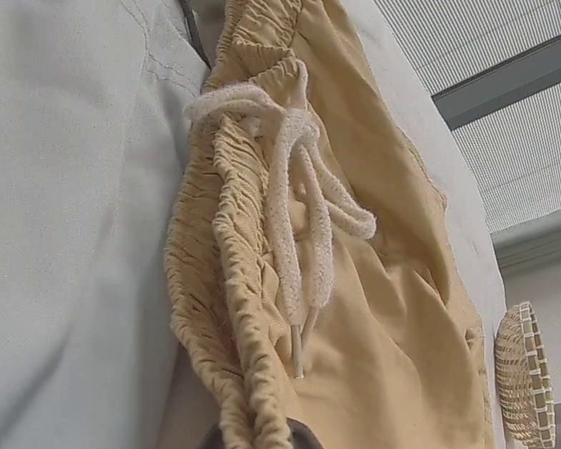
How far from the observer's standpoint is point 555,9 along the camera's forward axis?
1047 millimetres

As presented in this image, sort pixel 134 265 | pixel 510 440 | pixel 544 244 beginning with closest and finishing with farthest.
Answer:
pixel 134 265 < pixel 510 440 < pixel 544 244

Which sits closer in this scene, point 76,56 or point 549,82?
point 76,56

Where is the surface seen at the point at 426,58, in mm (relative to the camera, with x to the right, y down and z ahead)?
(546, -613, 1266)

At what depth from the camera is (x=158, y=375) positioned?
0.098 meters

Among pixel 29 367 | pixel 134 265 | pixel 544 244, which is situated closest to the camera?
pixel 29 367

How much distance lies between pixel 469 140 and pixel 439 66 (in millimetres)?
332

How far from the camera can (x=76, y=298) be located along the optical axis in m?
0.074

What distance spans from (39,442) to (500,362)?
2.232 ft

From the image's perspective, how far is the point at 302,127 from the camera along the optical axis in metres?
0.132

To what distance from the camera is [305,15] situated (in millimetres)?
170

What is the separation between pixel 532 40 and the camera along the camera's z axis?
1160 millimetres

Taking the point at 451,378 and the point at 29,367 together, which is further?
the point at 451,378

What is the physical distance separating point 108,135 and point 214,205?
0.124ft

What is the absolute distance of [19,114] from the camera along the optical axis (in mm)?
66

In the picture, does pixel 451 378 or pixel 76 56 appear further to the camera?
pixel 451 378

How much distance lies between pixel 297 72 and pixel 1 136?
117 mm

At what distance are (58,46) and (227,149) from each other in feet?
0.191

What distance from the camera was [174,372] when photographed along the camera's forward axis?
4.13 inches

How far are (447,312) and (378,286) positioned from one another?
0.073m

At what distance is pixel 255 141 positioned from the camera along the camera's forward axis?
0.415ft

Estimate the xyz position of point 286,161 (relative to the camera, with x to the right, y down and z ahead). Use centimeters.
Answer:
(0.2, -2.1, 12.4)

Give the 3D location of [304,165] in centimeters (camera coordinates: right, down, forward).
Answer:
(0.9, -2.1, 13.2)
